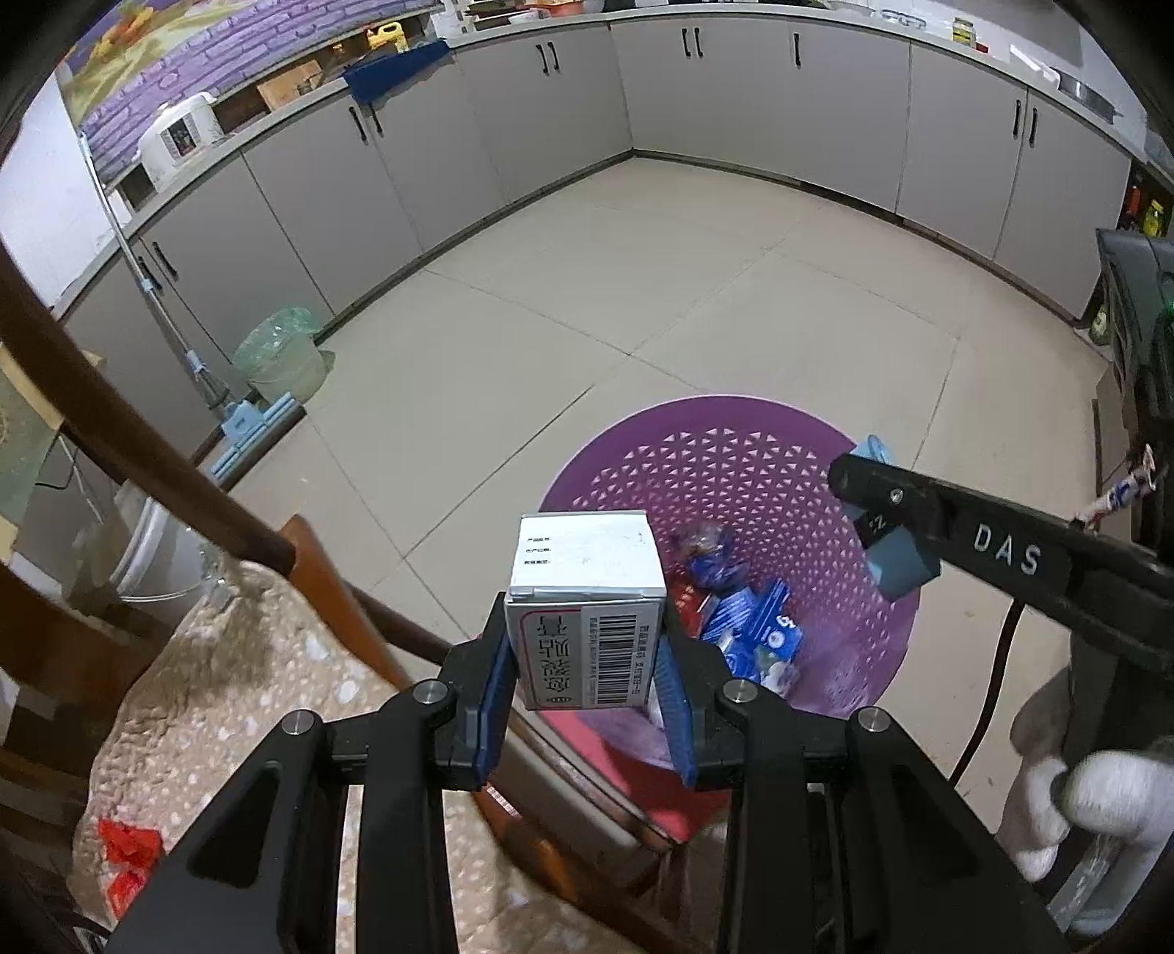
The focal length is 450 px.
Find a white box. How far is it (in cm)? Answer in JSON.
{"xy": [585, 597], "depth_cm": 8.8}
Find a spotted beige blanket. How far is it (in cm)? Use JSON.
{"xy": [258, 657], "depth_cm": 21.4}
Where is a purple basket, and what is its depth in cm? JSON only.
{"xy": [739, 461], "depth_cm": 30.3}
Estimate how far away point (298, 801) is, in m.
0.04
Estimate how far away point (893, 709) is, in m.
0.46
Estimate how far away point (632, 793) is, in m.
0.36
